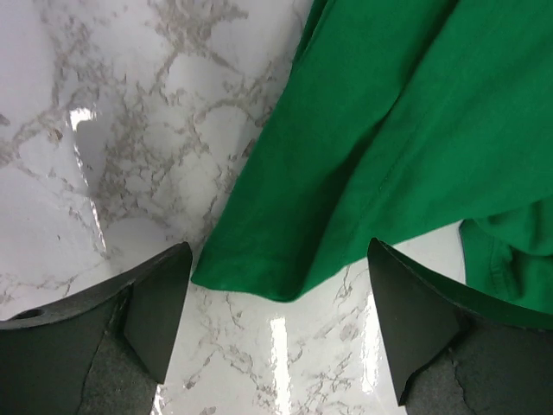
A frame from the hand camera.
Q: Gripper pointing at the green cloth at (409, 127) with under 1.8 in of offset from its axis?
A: no
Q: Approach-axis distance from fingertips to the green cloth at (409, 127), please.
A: 1.6 in
